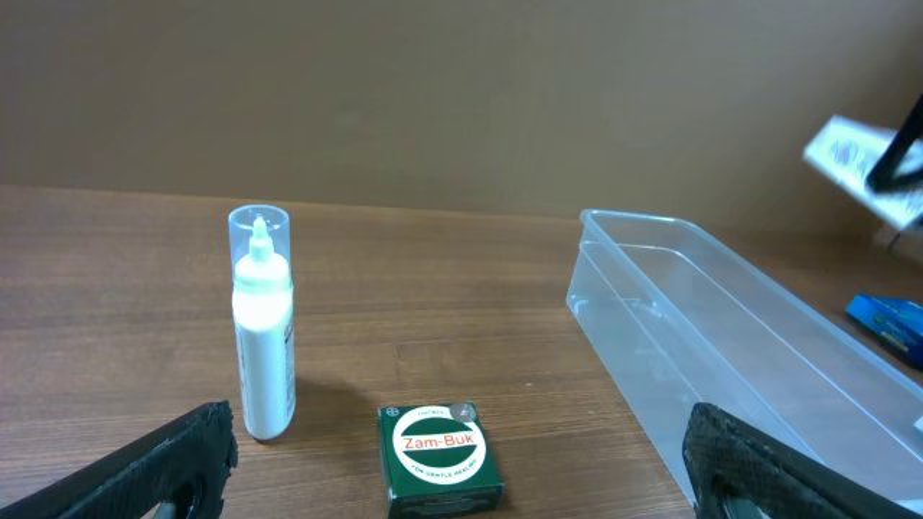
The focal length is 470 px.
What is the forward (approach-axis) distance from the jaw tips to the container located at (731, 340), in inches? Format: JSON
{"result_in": 10.8}

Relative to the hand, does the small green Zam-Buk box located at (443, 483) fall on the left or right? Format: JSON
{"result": "left"}

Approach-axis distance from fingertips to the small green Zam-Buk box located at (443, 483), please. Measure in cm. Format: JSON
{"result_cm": 10.5}

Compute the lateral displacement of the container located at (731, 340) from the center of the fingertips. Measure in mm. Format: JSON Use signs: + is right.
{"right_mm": 241}

